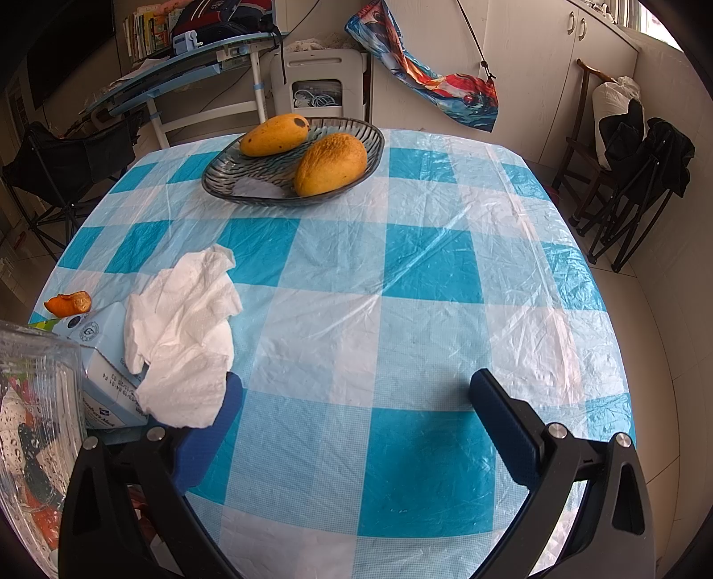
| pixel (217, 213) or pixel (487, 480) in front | pixel (487, 480) |
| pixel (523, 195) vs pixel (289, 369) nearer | pixel (289, 369) |
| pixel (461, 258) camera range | 15.0 cm |
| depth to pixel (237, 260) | 15.1 cm |
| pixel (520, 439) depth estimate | 6.4 cm |
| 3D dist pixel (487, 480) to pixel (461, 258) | 11.8 cm |
